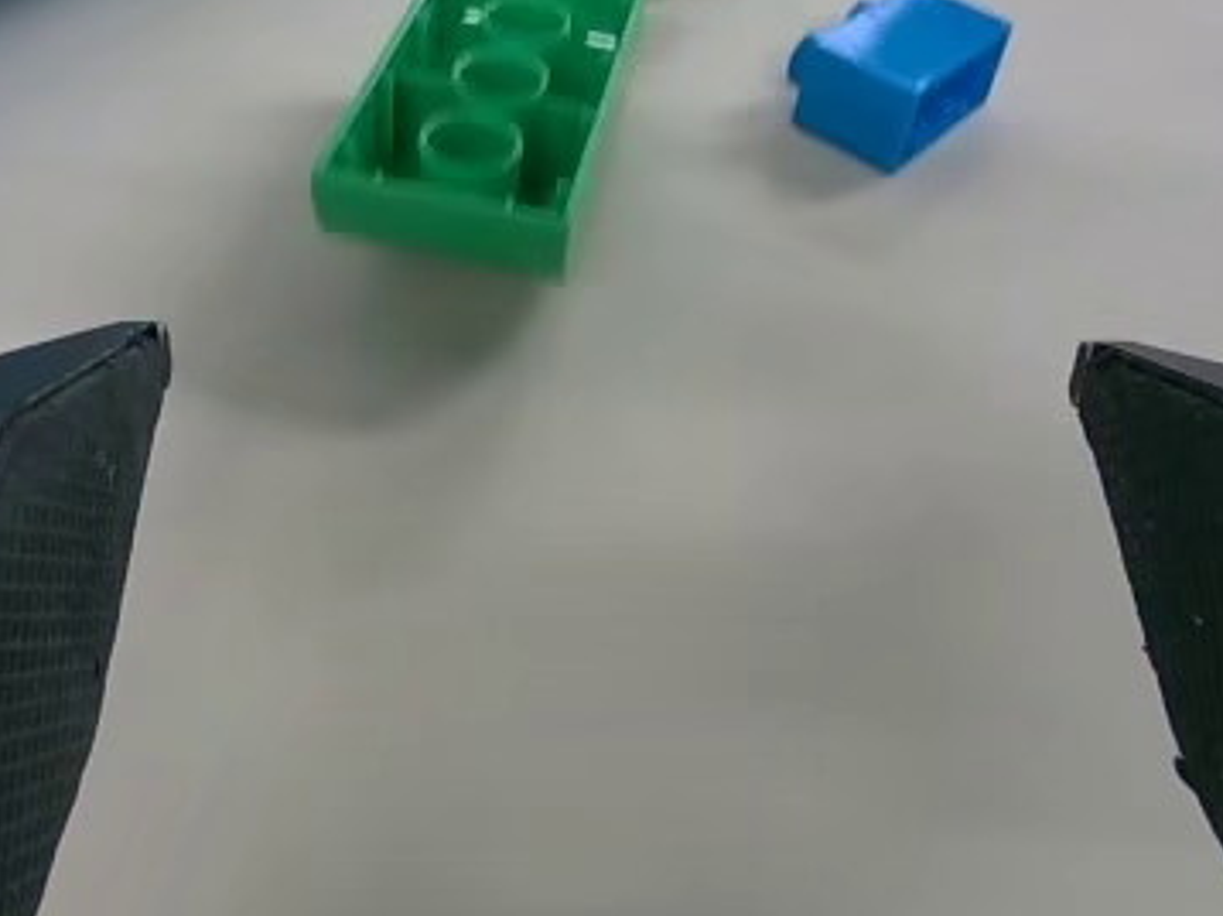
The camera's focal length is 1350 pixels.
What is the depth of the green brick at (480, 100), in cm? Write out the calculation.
Actual span ~ 3.2 cm
Opposite edges: (373, 72), (607, 134)
Span in pixels = sqrt((607 - 373)**2 + (134 - 72)**2) = 242 px
Depth = focal length * actual span / span in pixels = 1350 * 3.2 / 242 = 17.9 cm
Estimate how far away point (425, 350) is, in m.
0.17
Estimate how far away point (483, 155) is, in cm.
17.2
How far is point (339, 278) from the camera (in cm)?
18.0
